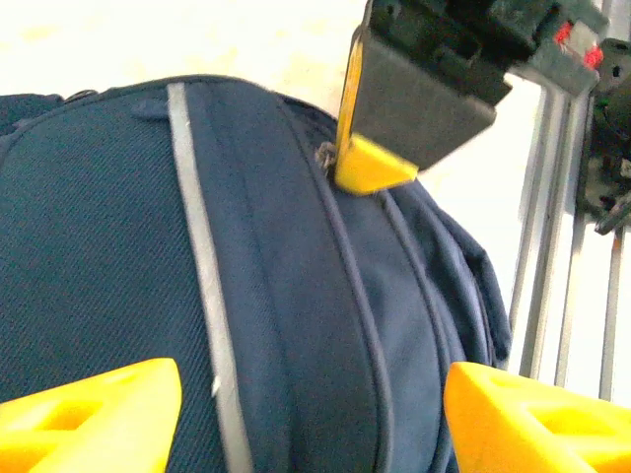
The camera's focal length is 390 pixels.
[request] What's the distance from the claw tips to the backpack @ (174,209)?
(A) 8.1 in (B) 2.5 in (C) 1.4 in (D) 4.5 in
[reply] D
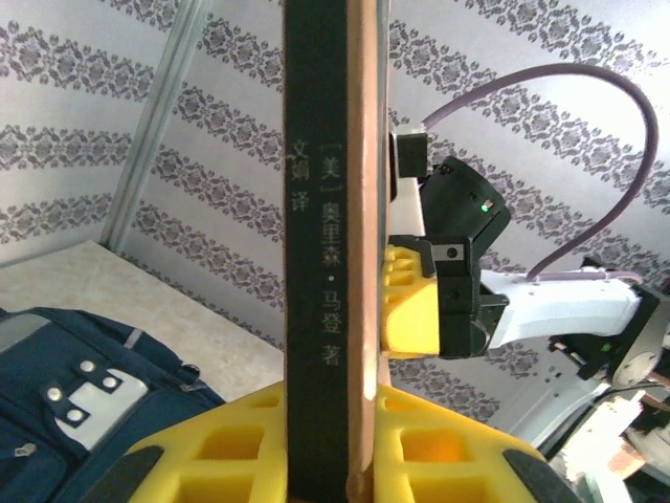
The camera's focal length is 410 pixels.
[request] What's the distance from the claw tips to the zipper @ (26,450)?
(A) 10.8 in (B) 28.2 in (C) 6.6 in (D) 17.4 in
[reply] D
